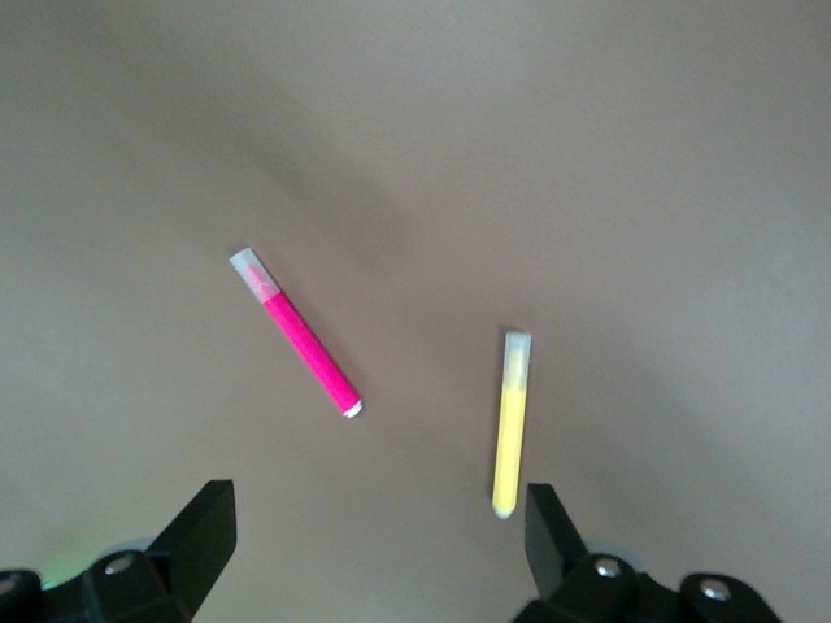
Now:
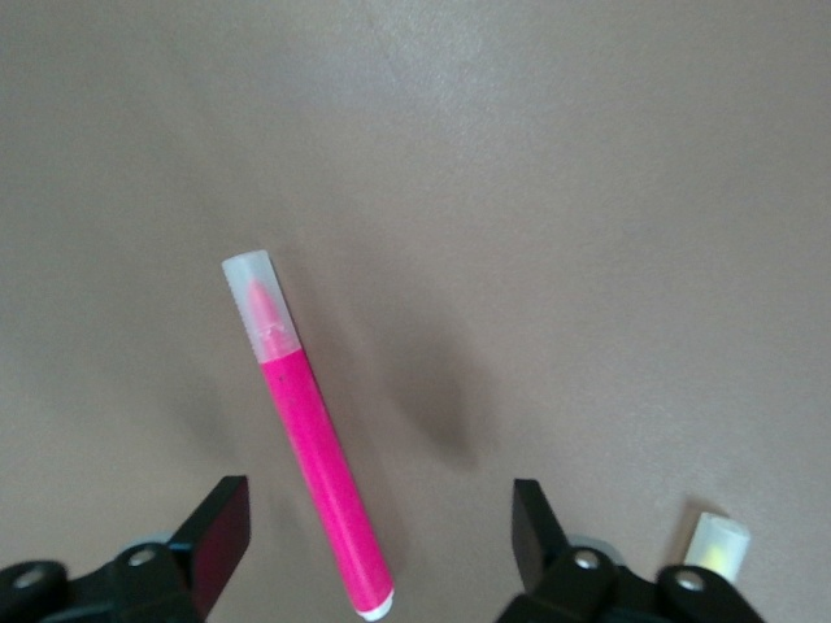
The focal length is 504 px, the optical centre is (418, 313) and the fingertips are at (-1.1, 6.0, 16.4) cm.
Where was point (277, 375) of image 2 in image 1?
[270, 307]
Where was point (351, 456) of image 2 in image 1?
[319, 335]
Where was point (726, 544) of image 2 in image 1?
[518, 351]
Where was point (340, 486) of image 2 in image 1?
[317, 353]
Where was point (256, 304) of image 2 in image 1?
[251, 275]
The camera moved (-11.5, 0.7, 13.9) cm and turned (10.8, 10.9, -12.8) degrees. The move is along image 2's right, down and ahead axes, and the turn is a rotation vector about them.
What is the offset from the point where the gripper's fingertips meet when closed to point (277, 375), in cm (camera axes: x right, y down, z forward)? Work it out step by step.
Same point in image 1: (270, 307)
Lens distortion: small
Without the rotation = (270, 307) rotated by (-10.8, -10.9, 12.8) degrees = (151, 358)
Shift in x = 151 - 277 = -126 px
Pixels from centre = 151 - 418 = -267 px
Depth = (focal length · move right - pixels from centre · move ahead) / shift = (504 · (-11.5) - (-267) · 13.9) / (-126) = (-5796 - (-3711.3)) / (-126) = -2084.7 / (-126) = 16.5 cm
Right of the camera = (x - centre x) · depth / focal length = (277 - 418) · 16.5 / 504 = -4.6 cm
Down from the camera = (y - centre y) · depth / focal length = (375 - 313) · 16.5 / 504 = 2.0 cm
Offset = (right, down, depth) - fingertips = (-4.6, 2.0, 16.5) - (-1.1, 6.0, 16.4) = (-3.5, -4.0, 0.1) cm
Between the fingers? no
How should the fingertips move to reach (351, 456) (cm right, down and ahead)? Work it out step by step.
Same point in image 1: (319, 335)
Lens distortion: small
Without the rotation = (319, 335) rotated by (-10.8, -10.9, 12.8) degrees = (197, 400)
Shift in x = 197 - 351 = -154 px
Pixels from centre = 197 - 418 = -221 px
Depth = (focal length · move right - pixels from centre · move ahead) / shift = (504 · (-11.5) - (-221) · 13.9) / (-154) = (-5796 - (-3071.9)) / (-154) = -2724.1 / (-154) = 17.7 cm
Right of the camera = (x - centre x) · depth / focal length = (351 - 418) · 17.7 / 504 = -2.4 cm
Down from the camera = (y - centre y) · depth / focal length = (456 - 313) · 17.7 / 504 = 5.0 cm
Offset = (right, down, depth) - fingertips = (-2.4, 5.0, 17.7) - (-1.1, 6.0, 16.4) = (-1.3, -1.0, 1.3) cm
Between the fingers? maybe
